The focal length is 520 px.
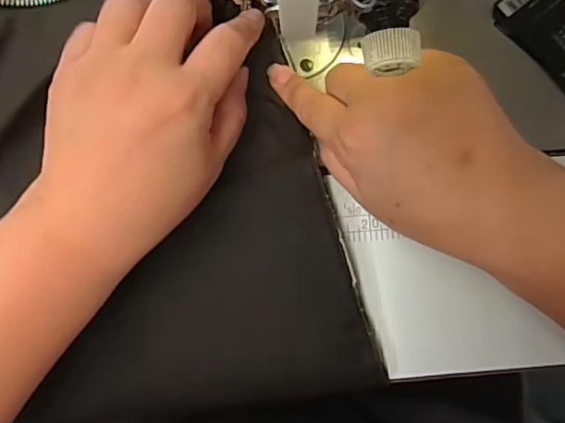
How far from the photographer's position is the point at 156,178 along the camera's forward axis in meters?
0.246

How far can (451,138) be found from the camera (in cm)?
23.0

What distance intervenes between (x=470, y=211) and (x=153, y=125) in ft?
0.483

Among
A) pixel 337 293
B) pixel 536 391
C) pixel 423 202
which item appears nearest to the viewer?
pixel 423 202

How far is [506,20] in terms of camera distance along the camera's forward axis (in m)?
0.295

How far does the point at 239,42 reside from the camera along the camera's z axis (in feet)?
0.830

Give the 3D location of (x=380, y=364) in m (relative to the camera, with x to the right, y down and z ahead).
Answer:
(0.054, 0.083, 0.286)

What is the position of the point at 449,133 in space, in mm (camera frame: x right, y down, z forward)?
(76, -35, 230)

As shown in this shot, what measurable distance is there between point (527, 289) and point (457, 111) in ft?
0.299

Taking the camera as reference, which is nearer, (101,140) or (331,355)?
(101,140)

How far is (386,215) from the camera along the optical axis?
24.8cm

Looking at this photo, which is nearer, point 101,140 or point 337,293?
point 101,140

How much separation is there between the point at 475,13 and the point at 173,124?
0.191m

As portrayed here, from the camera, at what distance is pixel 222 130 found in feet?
0.886

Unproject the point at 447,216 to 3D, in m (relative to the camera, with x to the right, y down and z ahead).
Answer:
(0.074, 0.002, 0.229)

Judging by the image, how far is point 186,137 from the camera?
24.5 centimetres

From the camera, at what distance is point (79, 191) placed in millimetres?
242

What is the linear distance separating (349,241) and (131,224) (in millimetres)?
121

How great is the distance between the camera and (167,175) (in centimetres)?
24.8

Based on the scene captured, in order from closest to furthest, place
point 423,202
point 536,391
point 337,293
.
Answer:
point 423,202
point 337,293
point 536,391

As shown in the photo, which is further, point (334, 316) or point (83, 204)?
point (334, 316)

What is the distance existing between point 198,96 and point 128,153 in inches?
1.63

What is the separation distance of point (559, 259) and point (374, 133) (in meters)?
0.101
